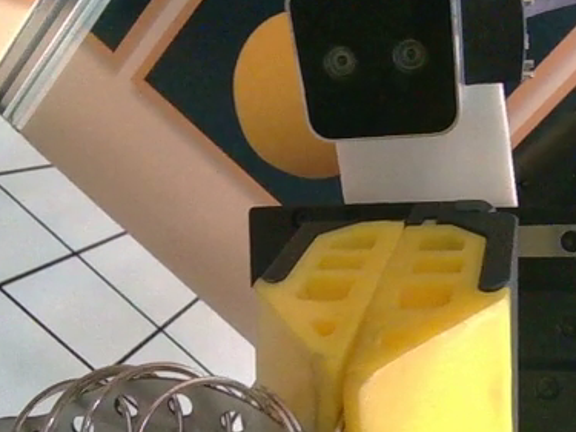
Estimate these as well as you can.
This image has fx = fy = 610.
Q1. What depth would a depth sensor at the camera report for the surface at (8, 19)?
A1. Depth: 0.667 m.

Q2. What depth would a depth sensor at the camera report for the surface at (149, 355)?
A2. Depth: 0.517 m.

Q3. What depth would a depth sensor at the camera report for the surface at (152, 345)?
A3. Depth: 0.530 m.

Q4. What depth would a depth sensor at the camera report for the surface at (185, 74)?
A4. Depth: 0.699 m.

Q5. What depth would a depth sensor at the camera report for the surface at (169, 294)?
A5. Depth: 0.613 m.

Q6. What depth would a depth sensor at the camera report for the surface at (203, 363)?
A6. Depth: 0.558 m.

Q7. Say the depth of the surface at (344, 102).
A7. I'd estimate 0.163 m.

